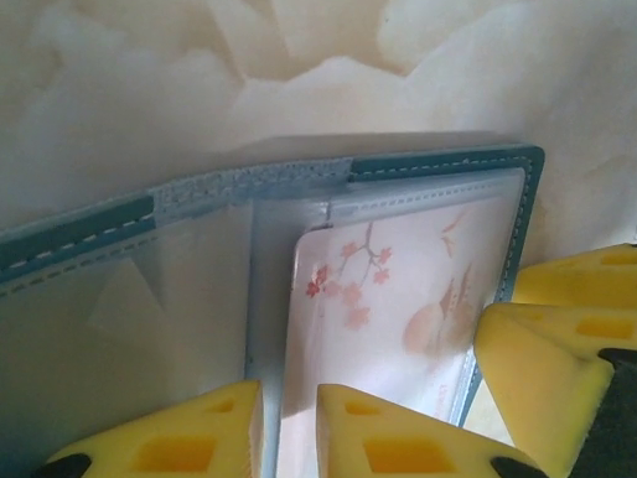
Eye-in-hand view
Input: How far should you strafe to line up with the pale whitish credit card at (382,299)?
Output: Roughly 1.8 cm right for the pale whitish credit card at (382,299).
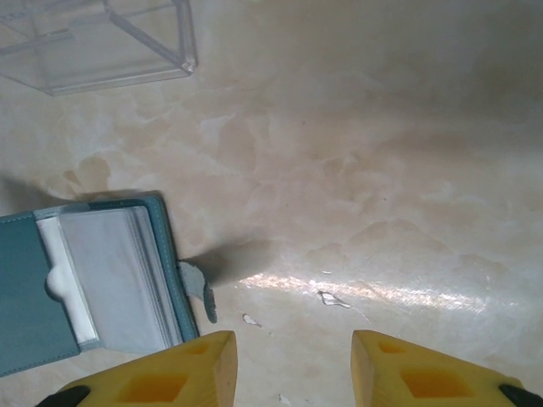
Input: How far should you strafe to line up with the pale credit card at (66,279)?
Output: Roughly 15.0 cm left for the pale credit card at (66,279).
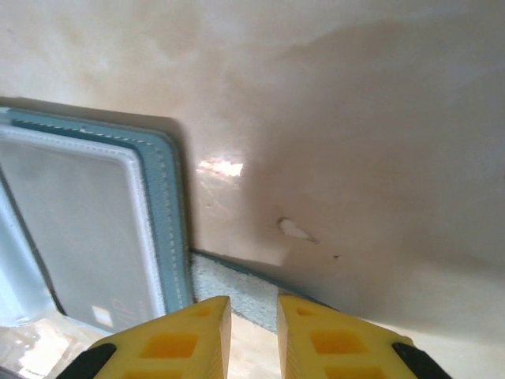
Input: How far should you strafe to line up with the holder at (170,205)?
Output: Roughly 2.4 cm left for the holder at (170,205).
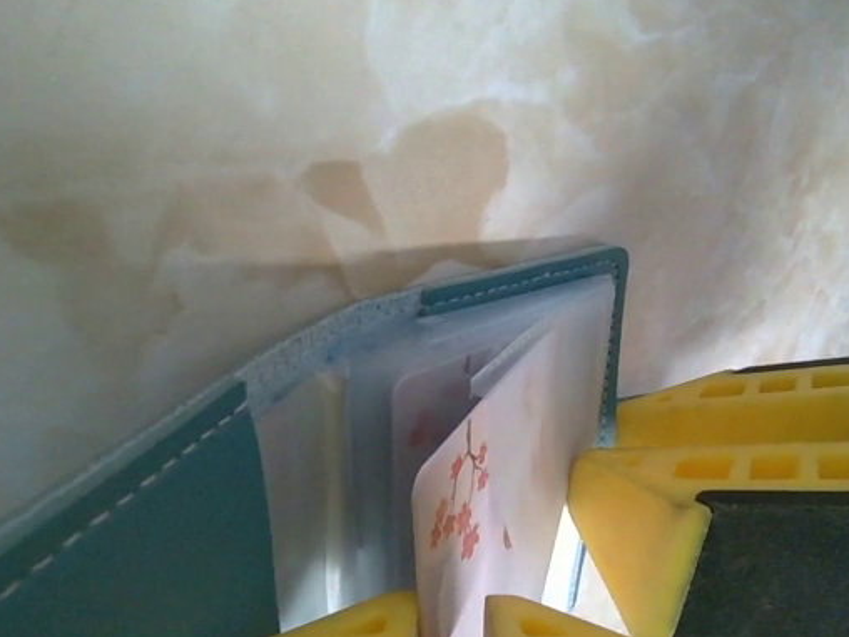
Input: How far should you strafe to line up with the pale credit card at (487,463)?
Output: Roughly 0.5 cm right for the pale credit card at (487,463).
